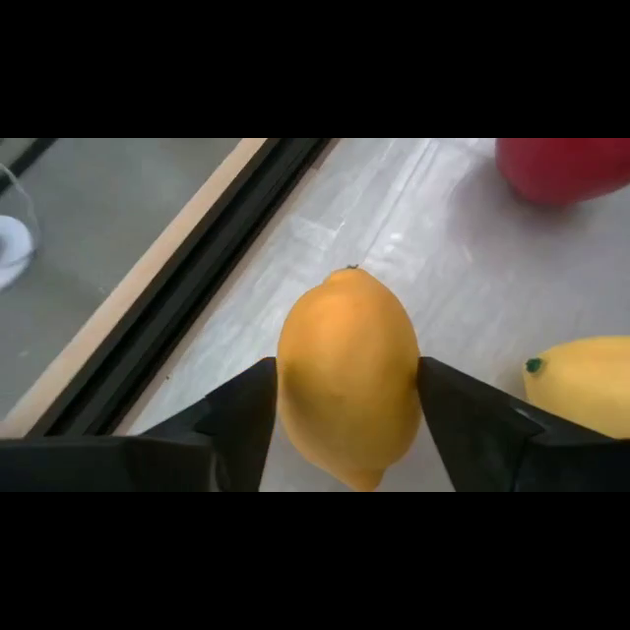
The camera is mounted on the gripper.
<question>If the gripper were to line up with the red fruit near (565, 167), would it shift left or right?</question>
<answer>Pretty sure it's right.</answer>
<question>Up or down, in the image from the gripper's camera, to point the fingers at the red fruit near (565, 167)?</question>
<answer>Shift up.</answer>
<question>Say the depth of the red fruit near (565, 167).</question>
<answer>About 0.134 m from the camera.</answer>
